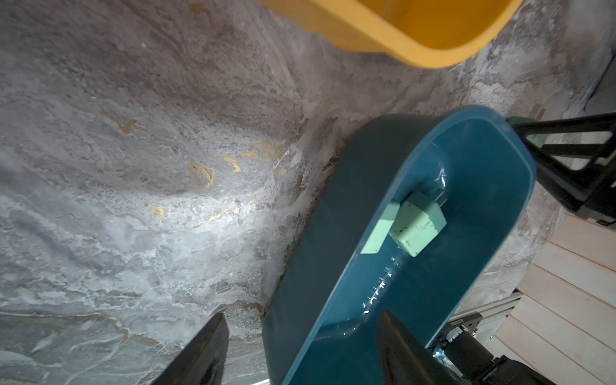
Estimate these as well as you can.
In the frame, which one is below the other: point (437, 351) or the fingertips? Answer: point (437, 351)
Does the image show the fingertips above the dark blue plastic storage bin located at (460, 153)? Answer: no
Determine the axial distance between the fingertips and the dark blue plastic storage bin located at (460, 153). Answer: around 11.1 cm
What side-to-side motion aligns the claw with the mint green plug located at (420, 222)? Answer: 10.2 cm right
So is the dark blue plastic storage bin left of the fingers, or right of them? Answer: right
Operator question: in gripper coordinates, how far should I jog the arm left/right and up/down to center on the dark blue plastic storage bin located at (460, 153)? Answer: 13.0 cm right, 3.7 cm up
